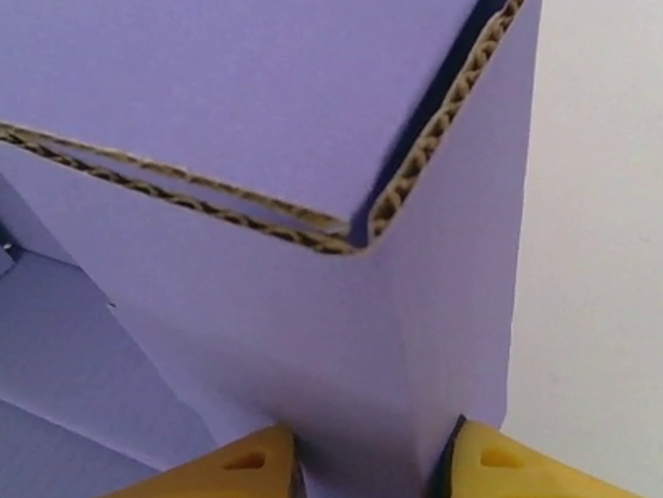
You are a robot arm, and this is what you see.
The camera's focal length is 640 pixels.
What's the distance from my viewpoint to the paper box at (172, 49)? Report lengths in cm. 7.5
Find the distance between pixel (222, 242) and the camera. Report lengths in cm. 6.7
At what distance from the camera does pixel (417, 136) appear? Report lengths in cm. 6.1
What's the distance from my viewpoint to pixel (170, 270)? Report lengths in cm. 7.9
Measure the straight-line distance from pixel (170, 270) to the paper box at (172, 49). Report lengths in cm. 2.6
What is the depth value of pixel (75, 51)? Report lengths in cm. 7.9
